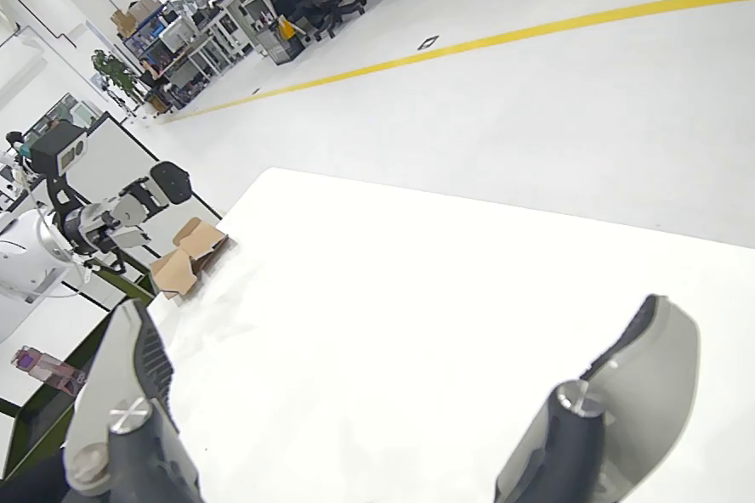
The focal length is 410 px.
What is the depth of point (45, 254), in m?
0.479
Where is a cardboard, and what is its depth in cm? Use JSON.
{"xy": [175, 273], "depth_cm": 71.7}
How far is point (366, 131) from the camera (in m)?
2.256
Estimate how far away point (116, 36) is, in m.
5.040
